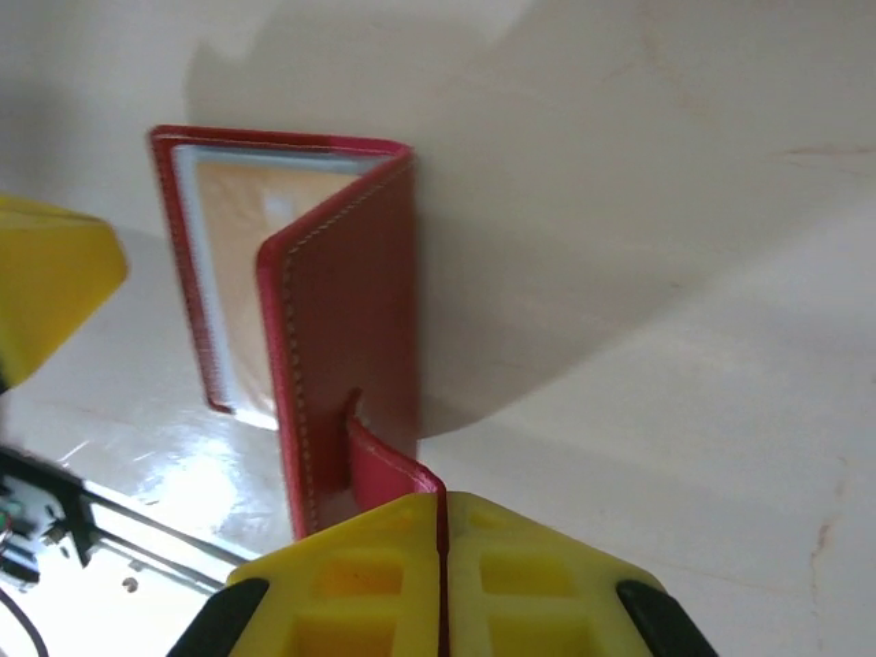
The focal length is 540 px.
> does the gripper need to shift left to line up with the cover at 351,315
Yes
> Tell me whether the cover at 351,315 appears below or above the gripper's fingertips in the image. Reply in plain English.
The cover at 351,315 appears above the gripper's fingertips in the image.
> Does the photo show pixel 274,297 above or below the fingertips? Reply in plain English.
Pixel 274,297 appears above the fingertips in the photo.
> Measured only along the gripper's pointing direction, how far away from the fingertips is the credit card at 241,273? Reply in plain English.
I'd say 9.6 cm.
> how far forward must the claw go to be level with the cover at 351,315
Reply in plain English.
Looks like 3.9 cm.
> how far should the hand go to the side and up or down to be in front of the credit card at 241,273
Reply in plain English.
You'd go 6.6 cm to the left and 1.0 cm up.
